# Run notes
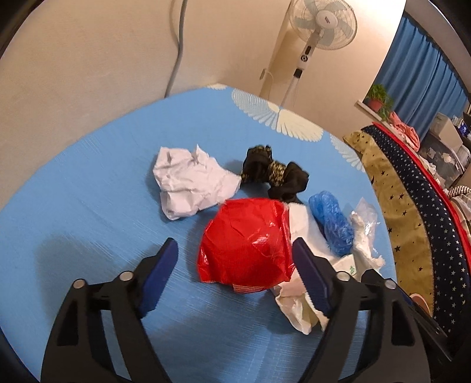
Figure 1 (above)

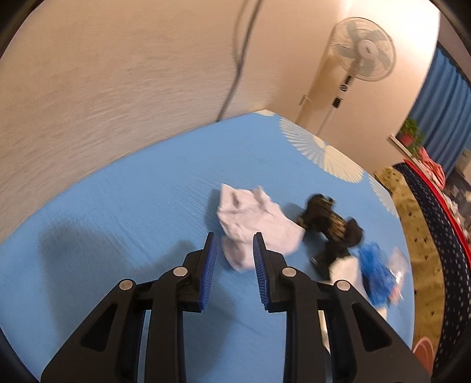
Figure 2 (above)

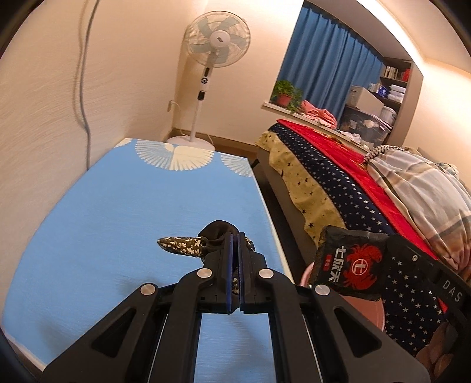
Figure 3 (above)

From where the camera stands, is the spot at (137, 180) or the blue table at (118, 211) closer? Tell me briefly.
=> Going with the blue table at (118, 211).
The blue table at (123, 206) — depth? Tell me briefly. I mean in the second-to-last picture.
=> 0.141m from the camera.
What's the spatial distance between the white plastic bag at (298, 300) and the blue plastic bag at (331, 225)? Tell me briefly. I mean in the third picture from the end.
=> Approximately 0.088m.
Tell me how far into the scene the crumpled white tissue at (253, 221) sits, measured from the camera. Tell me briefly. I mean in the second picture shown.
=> Roughly 0.154m from the viewpoint.
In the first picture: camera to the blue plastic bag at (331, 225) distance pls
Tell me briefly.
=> Roughly 0.162m.
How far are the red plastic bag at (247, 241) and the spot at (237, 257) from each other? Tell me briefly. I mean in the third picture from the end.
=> Just about 0.013m.
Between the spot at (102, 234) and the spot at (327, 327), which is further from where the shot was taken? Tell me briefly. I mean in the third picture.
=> Farther: the spot at (102, 234)
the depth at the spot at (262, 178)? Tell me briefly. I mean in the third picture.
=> About 1.289m.
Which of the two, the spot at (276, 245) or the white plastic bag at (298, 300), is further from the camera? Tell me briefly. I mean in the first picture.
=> That would be the spot at (276, 245).
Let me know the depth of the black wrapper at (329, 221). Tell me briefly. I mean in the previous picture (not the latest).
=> About 0.166m from the camera.
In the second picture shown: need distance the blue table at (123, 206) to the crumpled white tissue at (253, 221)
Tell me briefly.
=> That's roughly 0.117m.
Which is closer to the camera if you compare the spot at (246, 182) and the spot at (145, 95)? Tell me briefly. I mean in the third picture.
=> The spot at (246, 182) is in front.
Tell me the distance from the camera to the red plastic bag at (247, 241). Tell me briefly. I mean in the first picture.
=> 0.121m, roughly.
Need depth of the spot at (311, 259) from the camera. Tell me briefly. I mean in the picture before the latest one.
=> Somewhere near 0.170m.
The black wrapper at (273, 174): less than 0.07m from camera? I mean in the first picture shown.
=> Nope.
